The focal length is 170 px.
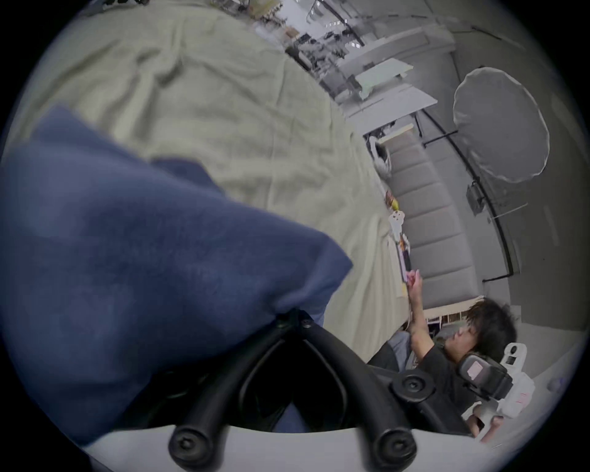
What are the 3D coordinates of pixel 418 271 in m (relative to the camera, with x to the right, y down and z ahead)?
(0.507, 0.141, 0.596)

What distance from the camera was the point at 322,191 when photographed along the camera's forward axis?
23.0cm

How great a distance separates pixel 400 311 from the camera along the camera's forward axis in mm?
464

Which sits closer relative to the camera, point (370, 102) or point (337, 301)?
point (337, 301)

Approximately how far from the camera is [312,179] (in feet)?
0.727

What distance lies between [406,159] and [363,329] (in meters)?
1.067

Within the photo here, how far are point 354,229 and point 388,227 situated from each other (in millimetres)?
352

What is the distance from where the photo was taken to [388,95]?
7.549 ft

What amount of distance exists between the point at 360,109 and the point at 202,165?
3878mm

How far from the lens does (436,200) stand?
0.707m

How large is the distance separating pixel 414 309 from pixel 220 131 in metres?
0.829

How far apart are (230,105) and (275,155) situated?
0.076 metres

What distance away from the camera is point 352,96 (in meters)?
3.118

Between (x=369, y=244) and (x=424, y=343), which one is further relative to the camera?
(x=424, y=343)

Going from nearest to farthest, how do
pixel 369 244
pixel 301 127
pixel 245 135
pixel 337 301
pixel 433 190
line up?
pixel 245 135
pixel 337 301
pixel 301 127
pixel 369 244
pixel 433 190

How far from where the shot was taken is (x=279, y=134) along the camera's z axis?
0.193 meters

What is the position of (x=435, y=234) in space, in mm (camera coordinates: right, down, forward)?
(698, -12, 682)

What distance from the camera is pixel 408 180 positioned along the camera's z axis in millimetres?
842

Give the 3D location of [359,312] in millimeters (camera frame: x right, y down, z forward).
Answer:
(92, 108, 224)

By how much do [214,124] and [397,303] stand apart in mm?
572

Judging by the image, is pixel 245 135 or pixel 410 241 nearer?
pixel 245 135

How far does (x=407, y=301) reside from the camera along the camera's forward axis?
60.3cm

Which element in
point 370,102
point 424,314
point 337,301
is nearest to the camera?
point 337,301
